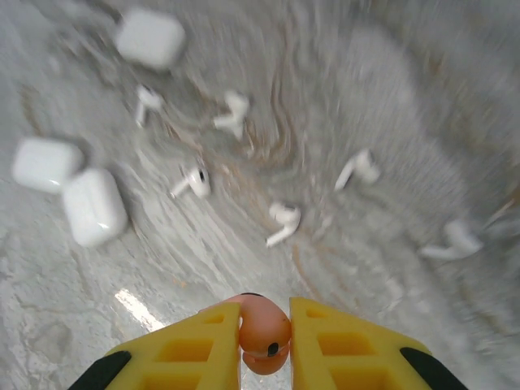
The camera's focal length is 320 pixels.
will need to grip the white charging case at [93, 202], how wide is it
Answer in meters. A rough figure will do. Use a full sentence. Measured across, the white charging case at [93, 202] comes to 0.04 m.
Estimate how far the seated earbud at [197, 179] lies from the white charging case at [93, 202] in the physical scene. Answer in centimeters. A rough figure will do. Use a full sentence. The distance of the white charging case at [93, 202] from the seated earbud at [197, 179] is about 8 cm.
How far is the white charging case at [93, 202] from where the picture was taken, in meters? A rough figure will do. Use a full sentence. The white charging case at [93, 202] sits 0.24 m from the camera.
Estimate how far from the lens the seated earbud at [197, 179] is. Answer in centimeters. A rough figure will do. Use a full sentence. The z-distance from the camera to the seated earbud at [197, 179] is 23 cm.
